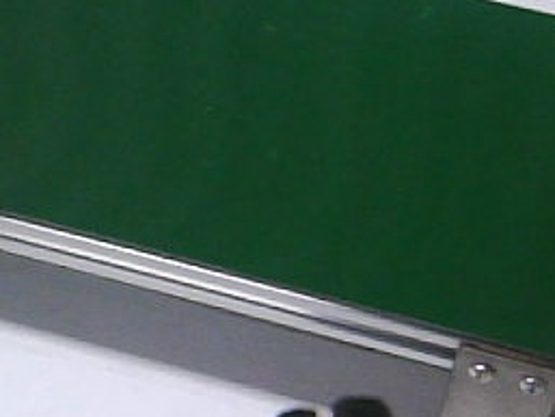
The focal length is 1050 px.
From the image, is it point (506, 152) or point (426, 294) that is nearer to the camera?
point (426, 294)

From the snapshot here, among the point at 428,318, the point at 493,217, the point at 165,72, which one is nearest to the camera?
the point at 428,318

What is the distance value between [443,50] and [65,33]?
0.141 metres

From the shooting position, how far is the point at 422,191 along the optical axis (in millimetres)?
353

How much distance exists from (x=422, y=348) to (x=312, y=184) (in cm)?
6.8

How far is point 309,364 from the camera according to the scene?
1.298 ft

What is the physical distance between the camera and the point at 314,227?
344 millimetres

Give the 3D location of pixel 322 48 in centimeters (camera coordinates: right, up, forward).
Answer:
(1.7, 6.0, 39.3)

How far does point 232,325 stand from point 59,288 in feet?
0.227

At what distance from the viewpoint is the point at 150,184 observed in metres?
0.356

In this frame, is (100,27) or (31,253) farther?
(100,27)

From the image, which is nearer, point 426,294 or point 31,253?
point 426,294

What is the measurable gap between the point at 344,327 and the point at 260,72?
106 millimetres

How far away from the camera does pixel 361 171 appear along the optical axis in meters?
0.358

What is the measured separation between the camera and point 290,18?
0.402 m

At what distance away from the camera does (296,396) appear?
0.388m

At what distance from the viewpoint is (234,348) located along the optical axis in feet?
1.312

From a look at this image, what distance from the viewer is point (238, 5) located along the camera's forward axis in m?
0.406

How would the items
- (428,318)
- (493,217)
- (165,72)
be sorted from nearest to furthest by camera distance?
(428,318) → (493,217) → (165,72)

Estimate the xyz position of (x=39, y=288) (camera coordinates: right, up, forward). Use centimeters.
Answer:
(-9.2, -3.1, 41.6)

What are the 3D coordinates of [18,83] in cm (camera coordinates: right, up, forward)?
(-9.2, 4.5, 38.3)

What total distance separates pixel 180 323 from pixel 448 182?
12.0 cm

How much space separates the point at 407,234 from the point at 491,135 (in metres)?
0.054
